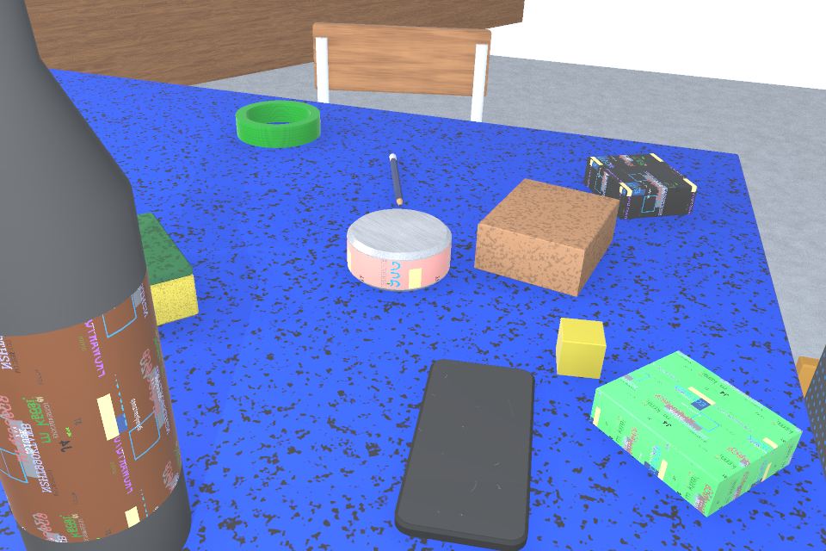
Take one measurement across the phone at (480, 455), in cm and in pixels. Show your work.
Real size ≈ 6.8 cm
Opposite edges: (410, 446), (530, 462)
Size in the image = √((530 − 410)² + (462 − 446)²) = 121 px
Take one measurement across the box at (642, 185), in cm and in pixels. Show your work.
Real size ≈ 9.8 cm
Opposite edges: (590, 188), (692, 183)
Size in the image = √((692 − 590)² + (188 − 183)²) = 102 px
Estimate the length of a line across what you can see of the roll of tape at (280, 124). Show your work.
Real size ≈ 9.3 cm
Opposite edges: (237, 124), (319, 124)
Size in the image = 319 − 237 = 82 px
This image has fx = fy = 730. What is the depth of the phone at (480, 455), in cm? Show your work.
Depth = focal length × real size ÷ size in the image = 730 × 6.8 ÷ 121 = 41.0 cm
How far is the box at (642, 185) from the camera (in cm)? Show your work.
Depth = focal length × real size ÷ size in the image = 730 × 9.8 ÷ 102 = 70.1 cm
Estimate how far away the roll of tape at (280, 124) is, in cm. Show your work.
Depth = focal length × real size ÷ size in the image = 730 × 9.3 ÷ 82 = 82.8 cm
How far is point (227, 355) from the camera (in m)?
0.50
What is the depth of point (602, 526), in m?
0.38
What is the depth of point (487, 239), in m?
0.59
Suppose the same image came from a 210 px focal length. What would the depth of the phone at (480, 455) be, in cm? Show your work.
Depth = focal length × real size ÷ size in the image = 210 × 6.8 ÷ 121 = 11.8 cm
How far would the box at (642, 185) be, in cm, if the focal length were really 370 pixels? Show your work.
Depth = focal length × real size ÷ size in the image = 370 × 9.8 ÷ 102 = 35.5 cm
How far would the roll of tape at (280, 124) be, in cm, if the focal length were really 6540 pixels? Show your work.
Depth = focal length × real size ÷ size in the image = 6540 × 9.3 ÷ 82 = 741.7 cm
